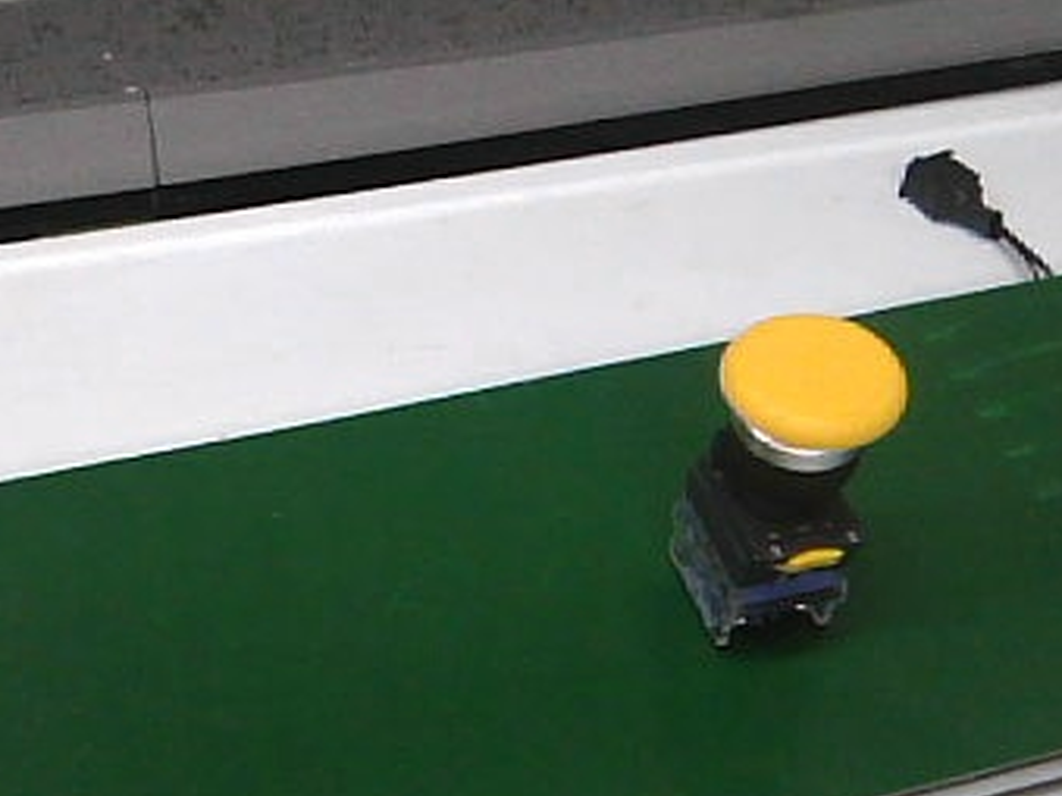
Would a 2.1 inches slot accommodate the yellow button at (816, 383) widthwise?
A) Yes
B) No
Answer: A) Yes
Find the depth of the yellow button at (816, 383).
A) 58.3 inches
B) 5.6 inches
C) 12.3 inches
D) 26.7 inches
Answer: C) 12.3 inches
